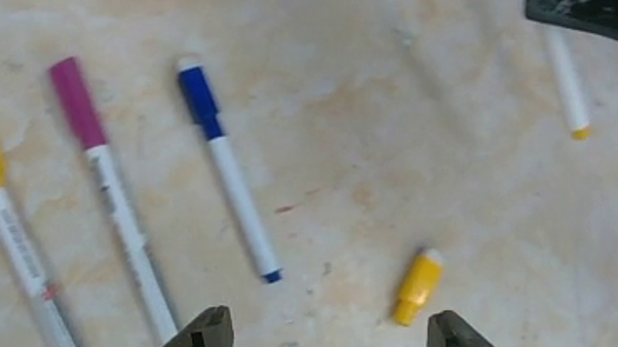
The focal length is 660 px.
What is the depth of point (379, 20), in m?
0.340
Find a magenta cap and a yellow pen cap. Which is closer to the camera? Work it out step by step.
Magenta cap: at (69, 80), depth ~ 27.7 cm
Yellow pen cap: at (421, 281), depth ~ 32.1 cm
Depths: 27.7 < 32.1
Closer to the camera: magenta cap
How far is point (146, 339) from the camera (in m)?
0.288
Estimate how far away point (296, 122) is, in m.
0.320
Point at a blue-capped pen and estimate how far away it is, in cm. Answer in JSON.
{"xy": [197, 94], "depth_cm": 29.3}
